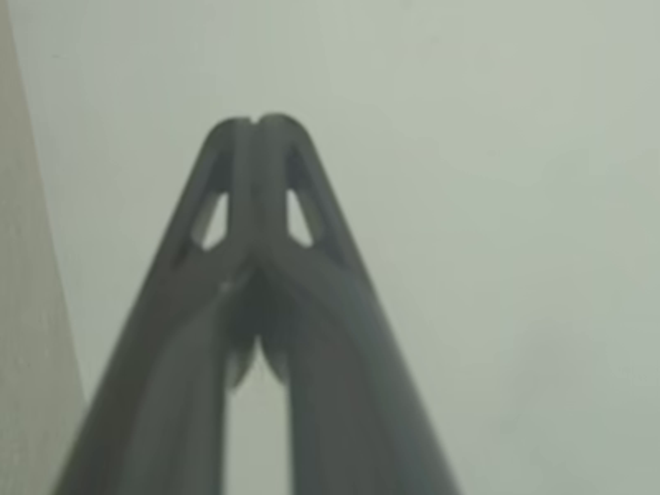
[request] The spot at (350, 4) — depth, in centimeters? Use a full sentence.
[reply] In camera coordinates, the spot at (350, 4) has a depth of 58.2 centimeters.
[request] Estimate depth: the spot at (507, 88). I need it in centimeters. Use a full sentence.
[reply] In this image, the depth of the spot at (507, 88) is roughly 62.6 centimeters.
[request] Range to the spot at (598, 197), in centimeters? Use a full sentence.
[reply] The range from the camera to the spot at (598, 197) is 69.1 centimeters.
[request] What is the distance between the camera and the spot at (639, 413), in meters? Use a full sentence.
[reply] The distance from the camera to the spot at (639, 413) is 0.847 meters.
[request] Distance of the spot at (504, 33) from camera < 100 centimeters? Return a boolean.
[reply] True
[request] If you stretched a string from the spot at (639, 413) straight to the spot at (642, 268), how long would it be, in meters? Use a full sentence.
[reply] The segment joining the spot at (639, 413) and the spot at (642, 268) has a length of 0.182 meters.
